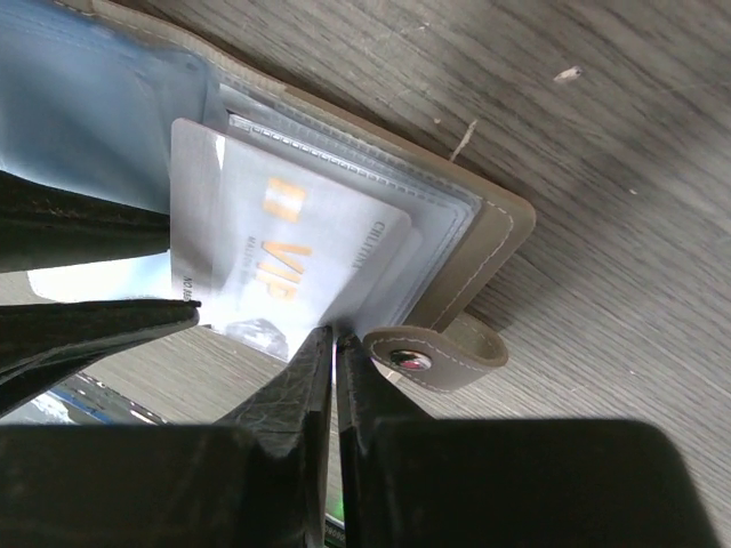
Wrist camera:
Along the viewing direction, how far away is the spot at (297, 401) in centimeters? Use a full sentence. The camera is separated from the spot at (297, 401) by 8.9 centimetres.
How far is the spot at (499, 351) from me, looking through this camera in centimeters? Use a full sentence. The camera depth at the spot at (499, 351) is 12.7 centimetres.
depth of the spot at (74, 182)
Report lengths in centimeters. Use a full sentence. The spot at (74, 182) has a depth from the camera of 13.5 centimetres.
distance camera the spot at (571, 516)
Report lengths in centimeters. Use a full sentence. The photo places the spot at (571, 516) at a depth of 3.1 centimetres.
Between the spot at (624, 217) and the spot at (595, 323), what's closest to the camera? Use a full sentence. Between the spot at (595, 323) and the spot at (624, 217), the nearer to the camera turns out to be the spot at (624, 217).
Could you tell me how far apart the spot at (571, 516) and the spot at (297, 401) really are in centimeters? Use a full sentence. A straight line from the spot at (571, 516) to the spot at (297, 401) would be 6.4 centimetres long.
